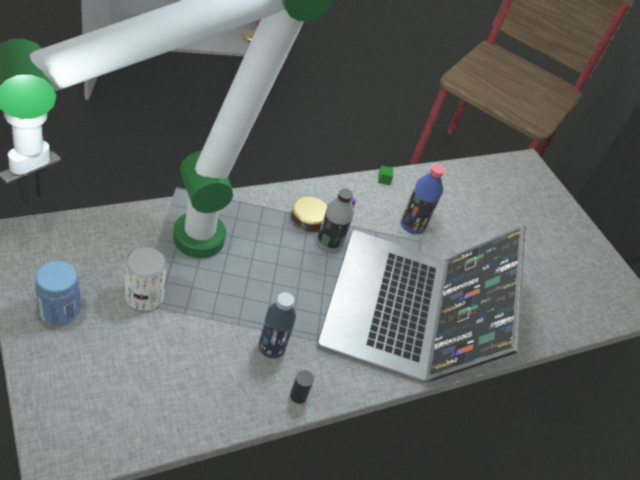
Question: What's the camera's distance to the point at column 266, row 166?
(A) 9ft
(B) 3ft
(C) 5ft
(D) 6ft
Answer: (A)

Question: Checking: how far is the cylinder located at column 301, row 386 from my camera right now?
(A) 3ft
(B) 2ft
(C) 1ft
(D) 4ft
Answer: (D)

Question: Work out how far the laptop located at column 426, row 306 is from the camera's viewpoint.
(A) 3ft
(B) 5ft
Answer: (B)

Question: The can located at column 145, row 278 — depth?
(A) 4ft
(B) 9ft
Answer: (A)

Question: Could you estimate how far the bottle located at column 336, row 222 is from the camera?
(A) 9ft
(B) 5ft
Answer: (B)

